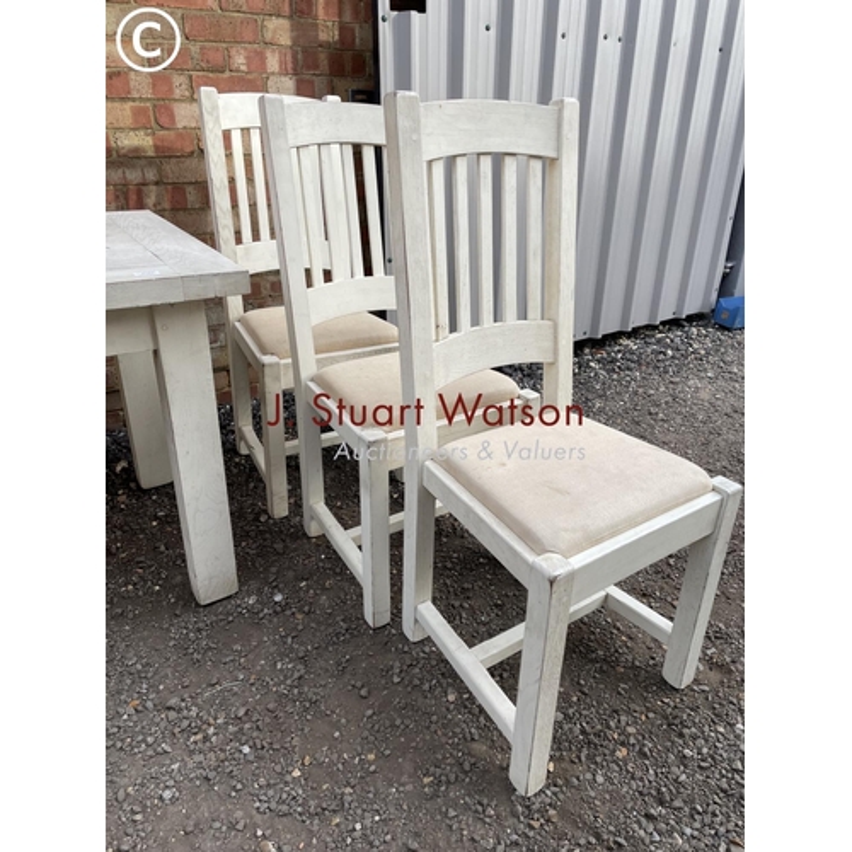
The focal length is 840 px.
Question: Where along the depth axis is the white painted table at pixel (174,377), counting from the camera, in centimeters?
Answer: 153.7 centimeters

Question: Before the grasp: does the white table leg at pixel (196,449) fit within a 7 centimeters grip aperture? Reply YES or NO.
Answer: NO

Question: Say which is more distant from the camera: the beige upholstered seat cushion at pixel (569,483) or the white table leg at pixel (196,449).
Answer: the white table leg

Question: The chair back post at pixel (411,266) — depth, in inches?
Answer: 53.0 inches

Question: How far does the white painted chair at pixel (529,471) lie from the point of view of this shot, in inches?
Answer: 53.5 inches

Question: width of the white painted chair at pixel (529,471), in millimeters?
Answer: 540 millimeters

